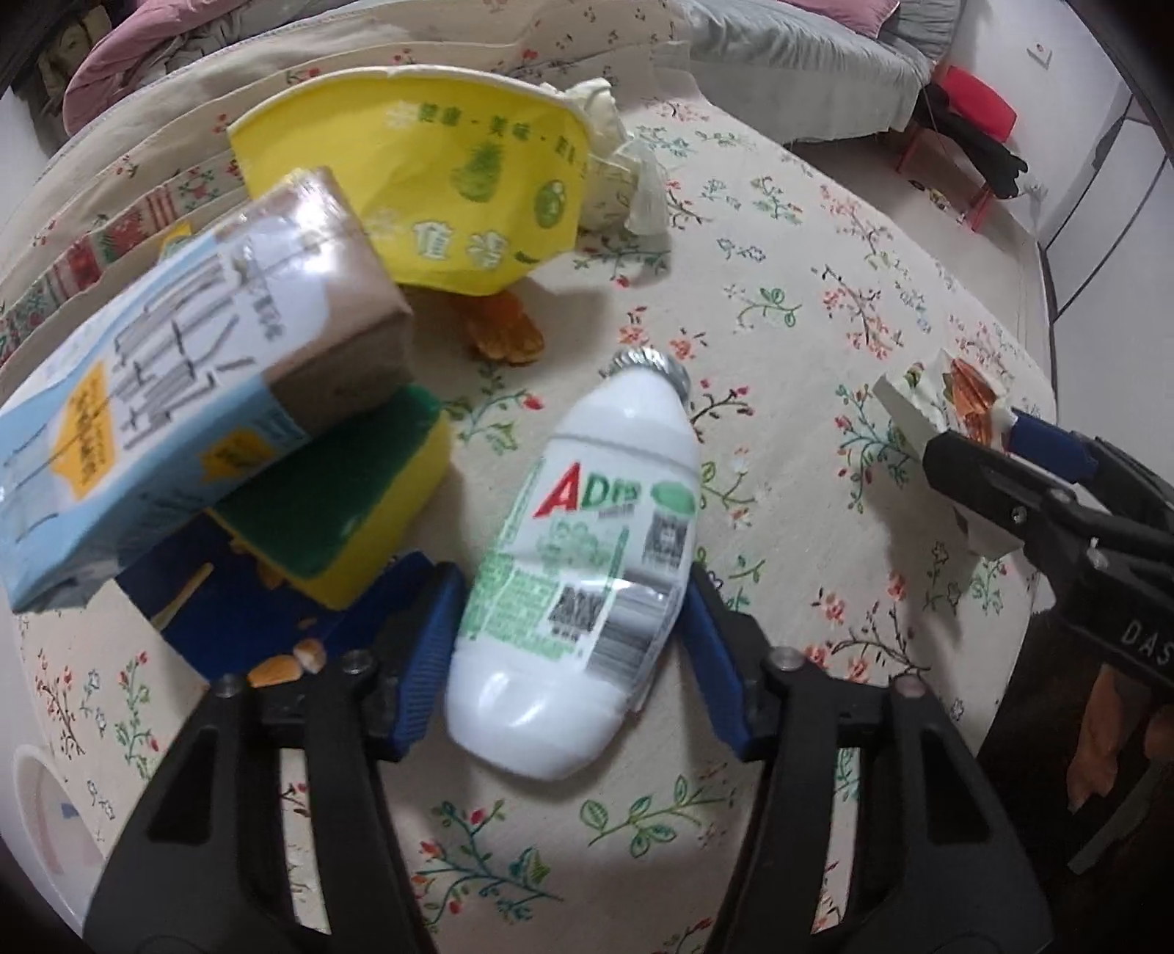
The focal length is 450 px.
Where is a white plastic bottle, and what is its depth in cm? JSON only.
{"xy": [577, 594], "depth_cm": 9.7}
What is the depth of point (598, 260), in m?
0.177
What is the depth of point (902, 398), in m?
0.112
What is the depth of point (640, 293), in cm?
17.0
